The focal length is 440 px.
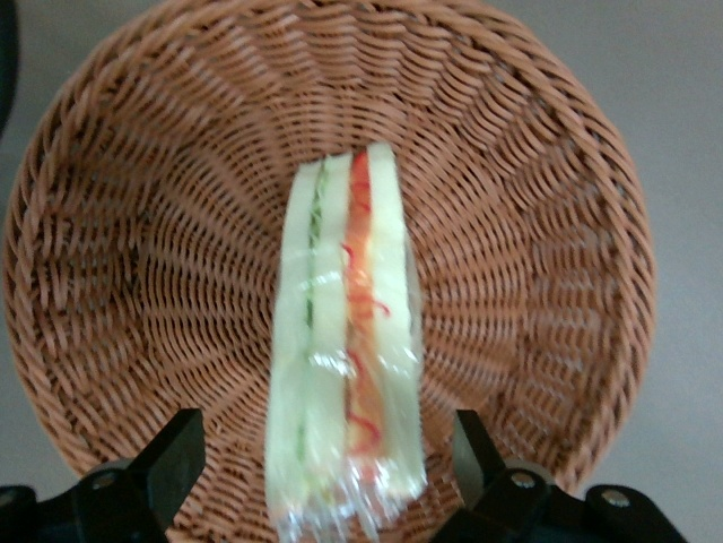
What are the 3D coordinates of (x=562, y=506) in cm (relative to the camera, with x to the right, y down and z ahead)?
(4.6, 5.4, 10.2)

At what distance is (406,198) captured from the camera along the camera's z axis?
222mm

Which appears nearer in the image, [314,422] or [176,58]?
[314,422]

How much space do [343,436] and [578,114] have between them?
0.153 metres

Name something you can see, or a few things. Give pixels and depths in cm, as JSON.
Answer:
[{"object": "sandwich", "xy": [345, 352], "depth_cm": 14.5}, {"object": "basket", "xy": [136, 248], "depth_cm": 23.6}]

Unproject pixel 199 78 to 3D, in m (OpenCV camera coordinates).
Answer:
(-0.075, -0.090, 0.197)

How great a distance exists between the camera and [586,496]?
0.099m

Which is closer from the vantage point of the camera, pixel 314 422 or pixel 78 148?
pixel 314 422

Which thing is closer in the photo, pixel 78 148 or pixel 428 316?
pixel 78 148

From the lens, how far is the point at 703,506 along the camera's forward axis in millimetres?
273

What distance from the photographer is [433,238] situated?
0.735 ft

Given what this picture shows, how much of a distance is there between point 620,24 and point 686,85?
4.7 cm

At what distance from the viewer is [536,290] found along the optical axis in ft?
0.757

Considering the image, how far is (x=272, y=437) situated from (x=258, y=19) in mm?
161

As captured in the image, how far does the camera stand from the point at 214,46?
0.608 feet

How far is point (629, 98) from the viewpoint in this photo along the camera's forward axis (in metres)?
0.226

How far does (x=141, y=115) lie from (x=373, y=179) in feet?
0.364

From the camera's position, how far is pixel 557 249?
21.5cm
